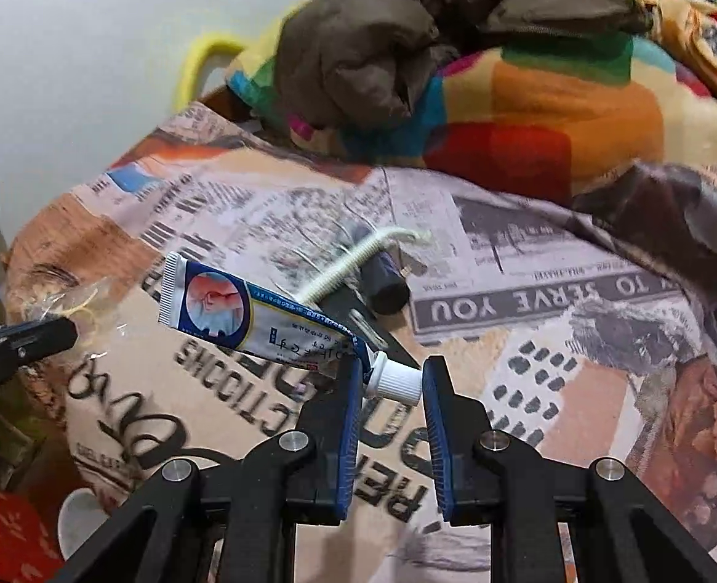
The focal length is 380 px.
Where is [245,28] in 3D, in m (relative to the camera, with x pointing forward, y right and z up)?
(1.149, -0.452, 0.993)

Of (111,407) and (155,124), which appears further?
(155,124)

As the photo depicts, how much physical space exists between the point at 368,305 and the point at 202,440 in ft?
0.475

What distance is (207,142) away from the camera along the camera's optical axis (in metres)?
0.634

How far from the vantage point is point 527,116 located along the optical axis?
32.5 centimetres

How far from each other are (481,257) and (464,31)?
0.317 meters

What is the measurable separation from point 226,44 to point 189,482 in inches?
56.97

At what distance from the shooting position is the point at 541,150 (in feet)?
1.052

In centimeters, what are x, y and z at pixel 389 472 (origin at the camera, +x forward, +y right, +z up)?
(19.2, 1.6, -10.0)

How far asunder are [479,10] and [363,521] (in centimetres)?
50.8

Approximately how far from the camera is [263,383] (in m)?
0.243

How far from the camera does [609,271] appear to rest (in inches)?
9.32

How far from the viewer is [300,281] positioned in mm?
292

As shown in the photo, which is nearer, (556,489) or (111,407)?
(556,489)

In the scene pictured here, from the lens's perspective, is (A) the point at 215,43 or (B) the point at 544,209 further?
(A) the point at 215,43

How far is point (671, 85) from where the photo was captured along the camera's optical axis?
0.262m

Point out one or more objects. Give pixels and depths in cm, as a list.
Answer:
- toothpaste tube (256, 315): 12.2 cm
- wrapper (72, 302): 34.7 cm

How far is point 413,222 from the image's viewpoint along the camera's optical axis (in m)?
0.307
